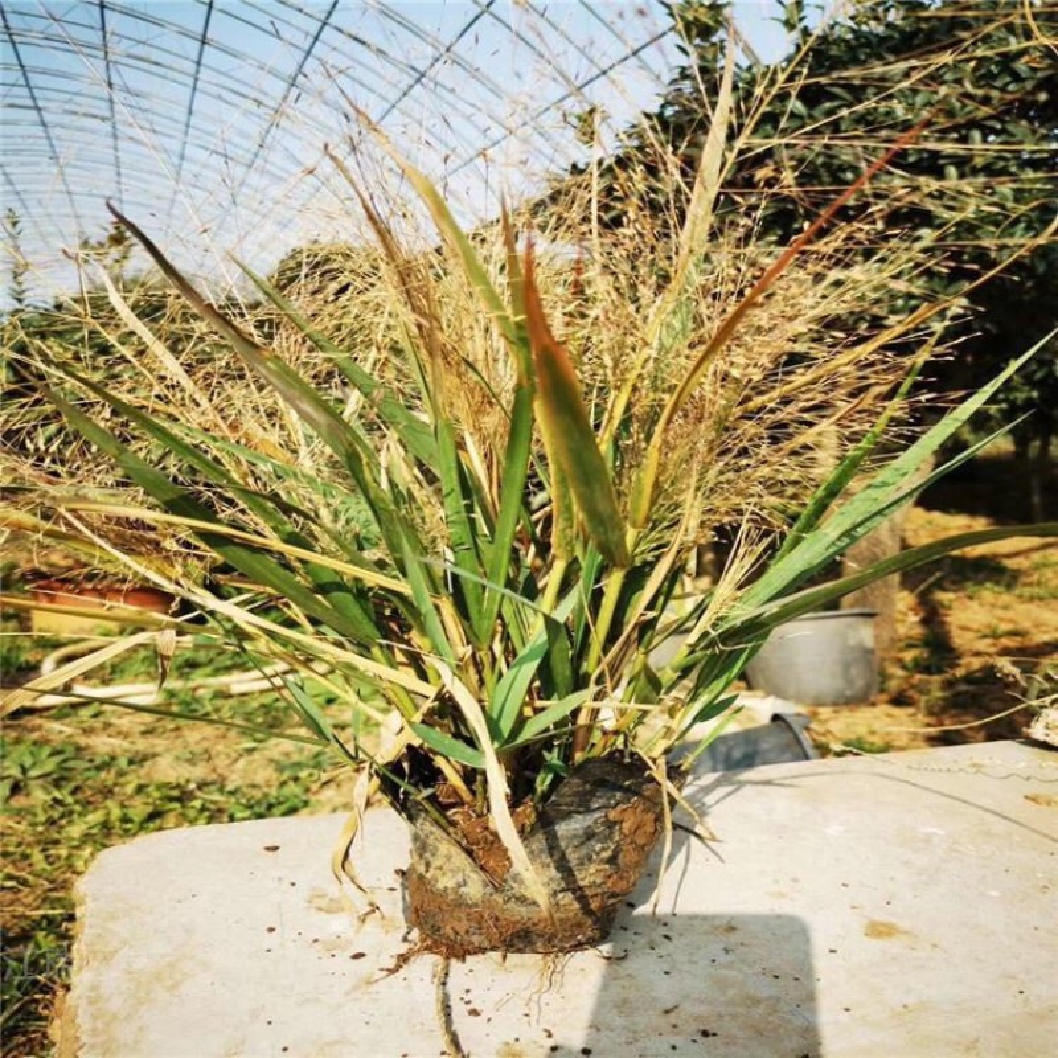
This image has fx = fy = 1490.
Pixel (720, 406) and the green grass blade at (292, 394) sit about ten inches from each other.
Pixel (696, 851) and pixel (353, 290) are twenty inches apart.
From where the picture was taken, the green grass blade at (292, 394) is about thirty-three inches away.
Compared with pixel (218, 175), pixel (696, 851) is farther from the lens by nine inches.
